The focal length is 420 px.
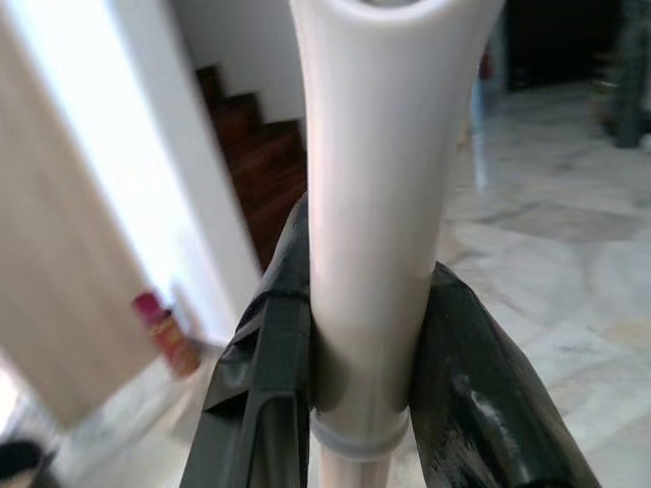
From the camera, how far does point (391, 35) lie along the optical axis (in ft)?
0.187

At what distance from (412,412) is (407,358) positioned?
13mm

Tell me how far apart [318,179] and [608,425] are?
1085mm

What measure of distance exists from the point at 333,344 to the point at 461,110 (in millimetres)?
43

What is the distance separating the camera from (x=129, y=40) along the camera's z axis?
899 millimetres

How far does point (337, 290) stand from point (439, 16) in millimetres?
41

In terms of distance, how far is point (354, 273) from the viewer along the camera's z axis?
6.2 cm

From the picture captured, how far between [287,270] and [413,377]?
30 mm

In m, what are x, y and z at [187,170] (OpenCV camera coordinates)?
(-0.350, -0.178, 1.017)

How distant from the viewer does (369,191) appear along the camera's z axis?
5.8 centimetres

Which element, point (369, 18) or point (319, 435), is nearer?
point (369, 18)

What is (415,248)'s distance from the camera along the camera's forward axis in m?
0.062

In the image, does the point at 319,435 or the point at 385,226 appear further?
the point at 319,435

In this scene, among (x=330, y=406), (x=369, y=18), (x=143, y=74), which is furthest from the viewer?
(x=143, y=74)

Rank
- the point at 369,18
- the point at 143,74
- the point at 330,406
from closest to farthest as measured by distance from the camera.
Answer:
the point at 369,18, the point at 330,406, the point at 143,74

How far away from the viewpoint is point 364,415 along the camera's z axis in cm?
8.1

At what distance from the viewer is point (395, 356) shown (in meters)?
0.071

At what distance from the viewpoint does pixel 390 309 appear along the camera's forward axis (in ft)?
0.214

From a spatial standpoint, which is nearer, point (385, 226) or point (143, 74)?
point (385, 226)

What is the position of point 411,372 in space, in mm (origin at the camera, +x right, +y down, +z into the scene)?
(15, 23, 74)

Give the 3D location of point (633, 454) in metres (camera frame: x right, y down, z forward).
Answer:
(0.606, 0.426, 0.830)

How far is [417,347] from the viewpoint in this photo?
0.235ft
